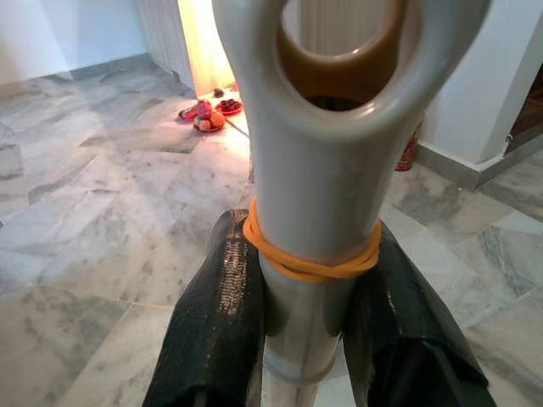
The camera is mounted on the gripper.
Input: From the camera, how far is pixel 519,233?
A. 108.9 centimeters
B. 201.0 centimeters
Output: A. 108.9 centimeters
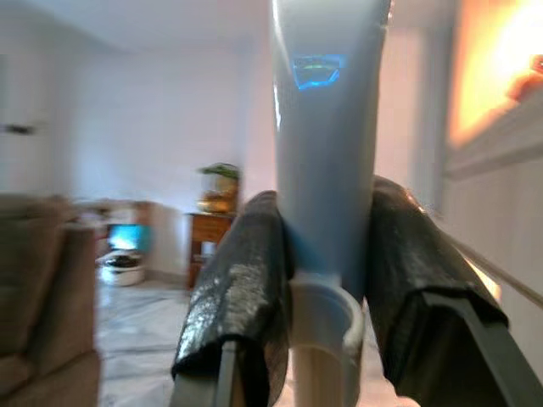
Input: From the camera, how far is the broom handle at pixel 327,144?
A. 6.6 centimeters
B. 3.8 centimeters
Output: A. 6.6 centimeters
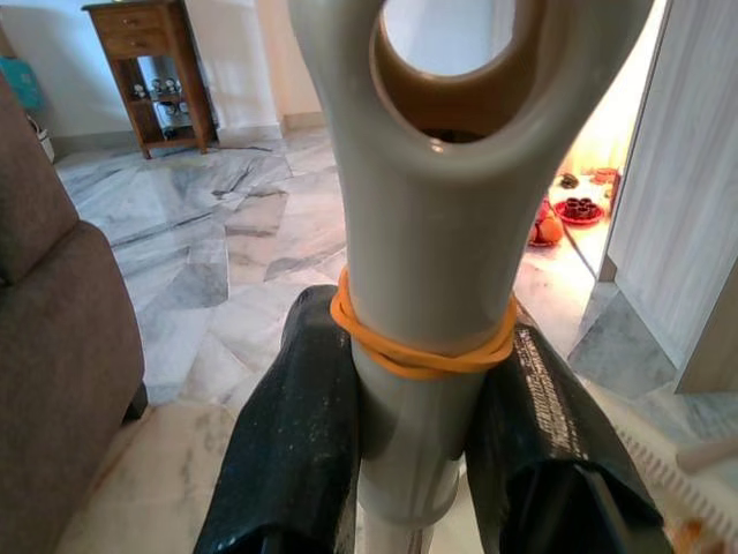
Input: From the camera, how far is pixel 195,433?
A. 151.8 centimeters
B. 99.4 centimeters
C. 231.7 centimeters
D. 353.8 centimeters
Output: B. 99.4 centimeters
